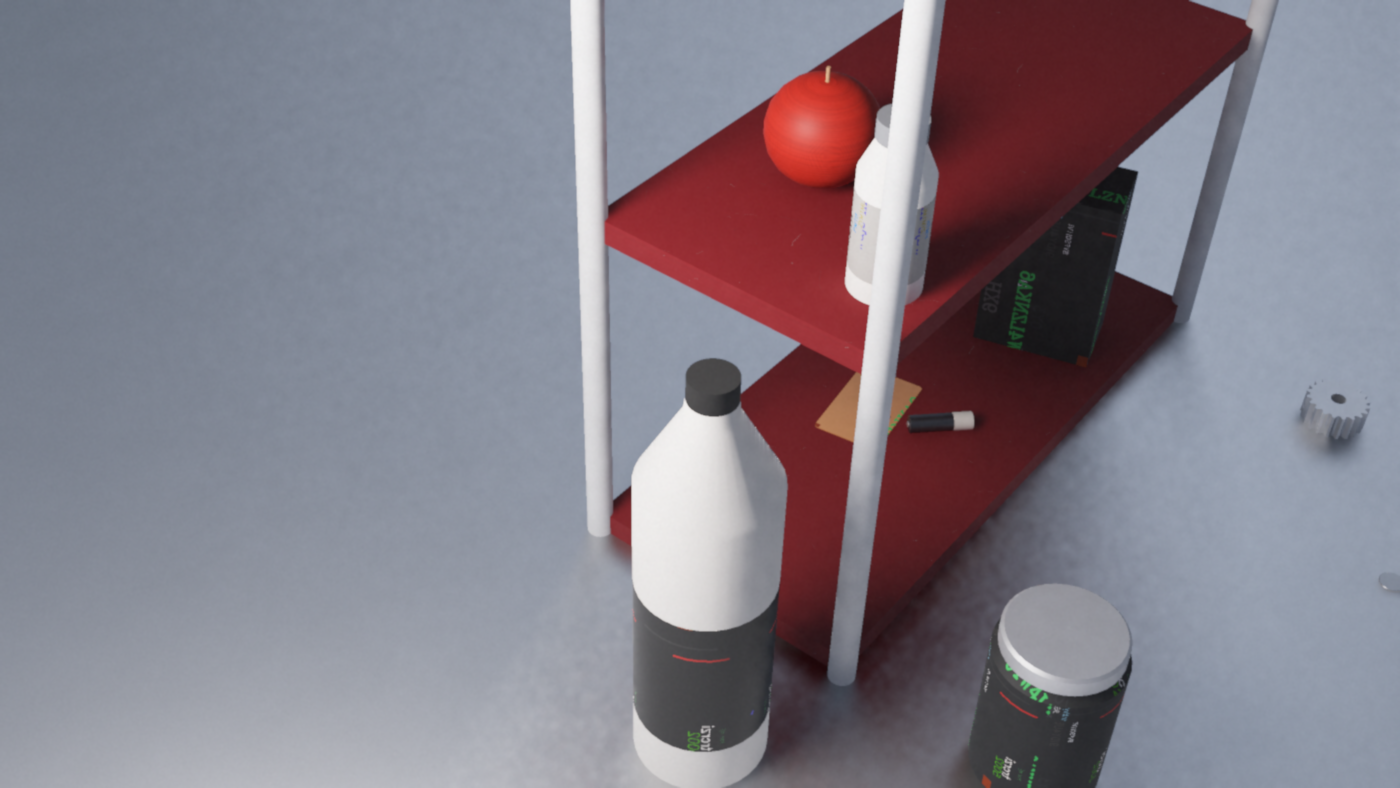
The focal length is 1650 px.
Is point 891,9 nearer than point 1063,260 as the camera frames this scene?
No

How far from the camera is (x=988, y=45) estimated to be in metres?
1.211

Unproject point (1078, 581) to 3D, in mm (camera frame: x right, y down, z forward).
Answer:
(274, 136, 1196)

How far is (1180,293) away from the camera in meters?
1.405

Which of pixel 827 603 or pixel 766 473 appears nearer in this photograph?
pixel 766 473

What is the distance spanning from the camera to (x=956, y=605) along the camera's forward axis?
1176 mm

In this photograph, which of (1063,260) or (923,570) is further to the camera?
(1063,260)

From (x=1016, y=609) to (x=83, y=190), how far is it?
98.7 cm

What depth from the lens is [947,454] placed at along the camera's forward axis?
4.159 feet

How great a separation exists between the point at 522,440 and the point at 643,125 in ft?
1.535

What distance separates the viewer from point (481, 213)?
4.993 ft

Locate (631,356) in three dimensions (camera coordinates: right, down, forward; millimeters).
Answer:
(-57, -31, 1374)

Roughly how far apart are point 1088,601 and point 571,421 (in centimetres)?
46.8

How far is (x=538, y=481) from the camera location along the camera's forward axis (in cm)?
126.0

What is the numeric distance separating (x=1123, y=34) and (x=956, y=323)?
0.281 meters

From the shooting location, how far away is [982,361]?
1.352 metres

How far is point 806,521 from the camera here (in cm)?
121.0
